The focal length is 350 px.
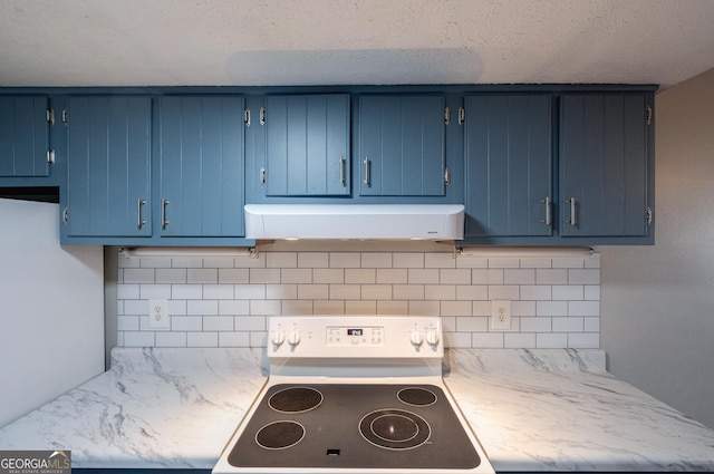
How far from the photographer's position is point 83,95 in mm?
1467

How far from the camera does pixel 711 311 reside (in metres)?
1.50

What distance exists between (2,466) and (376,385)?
1287 millimetres

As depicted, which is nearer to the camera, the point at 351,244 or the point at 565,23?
the point at 565,23

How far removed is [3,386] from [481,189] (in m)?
1.92

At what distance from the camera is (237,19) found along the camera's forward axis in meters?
1.02

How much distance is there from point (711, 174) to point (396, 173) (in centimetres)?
134

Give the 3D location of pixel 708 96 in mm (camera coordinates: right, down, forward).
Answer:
(1515, -605, 1505)

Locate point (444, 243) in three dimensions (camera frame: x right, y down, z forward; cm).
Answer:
(42, 3, 169)

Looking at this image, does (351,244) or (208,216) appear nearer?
(208,216)

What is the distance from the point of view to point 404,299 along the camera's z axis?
173 centimetres

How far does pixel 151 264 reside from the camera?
174 centimetres

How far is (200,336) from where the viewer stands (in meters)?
1.74

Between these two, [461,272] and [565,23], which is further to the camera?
[461,272]

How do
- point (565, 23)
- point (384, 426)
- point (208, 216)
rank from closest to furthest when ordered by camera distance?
point (565, 23)
point (384, 426)
point (208, 216)

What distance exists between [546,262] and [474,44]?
3.63ft

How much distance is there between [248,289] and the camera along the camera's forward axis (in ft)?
5.70

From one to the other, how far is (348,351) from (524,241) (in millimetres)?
895

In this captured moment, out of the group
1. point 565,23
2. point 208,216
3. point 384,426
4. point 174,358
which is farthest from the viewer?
point 174,358

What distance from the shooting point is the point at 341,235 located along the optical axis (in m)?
1.24

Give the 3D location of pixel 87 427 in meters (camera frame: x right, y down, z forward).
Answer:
(-0.94, 0.67, 1.22)

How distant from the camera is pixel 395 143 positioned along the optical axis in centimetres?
145

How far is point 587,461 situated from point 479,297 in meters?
0.78
